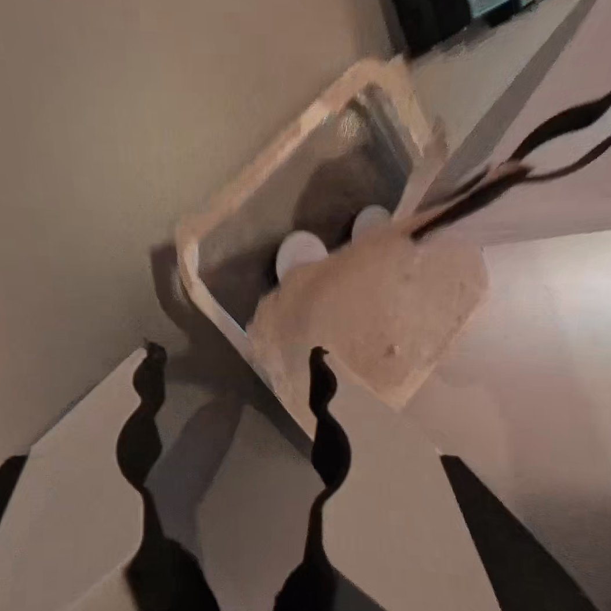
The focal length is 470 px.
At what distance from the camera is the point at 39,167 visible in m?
0.15

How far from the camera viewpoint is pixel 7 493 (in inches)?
2.83

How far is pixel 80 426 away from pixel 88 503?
24mm

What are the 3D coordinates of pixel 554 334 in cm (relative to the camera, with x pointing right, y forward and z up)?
(13.8, 29.1, -2.3)

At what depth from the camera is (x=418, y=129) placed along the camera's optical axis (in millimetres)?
231

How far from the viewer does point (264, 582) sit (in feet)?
0.58

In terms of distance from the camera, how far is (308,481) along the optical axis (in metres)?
0.19

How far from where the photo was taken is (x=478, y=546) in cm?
7.3

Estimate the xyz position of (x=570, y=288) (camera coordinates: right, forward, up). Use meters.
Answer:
(0.147, 0.299, 0.002)

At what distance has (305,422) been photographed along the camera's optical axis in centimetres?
17.9

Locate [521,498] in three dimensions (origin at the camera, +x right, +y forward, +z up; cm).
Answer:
(12.4, 27.3, -11.6)

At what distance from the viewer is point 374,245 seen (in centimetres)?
19.3

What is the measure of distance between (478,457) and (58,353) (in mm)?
216

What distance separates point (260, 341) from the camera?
0.548 ft
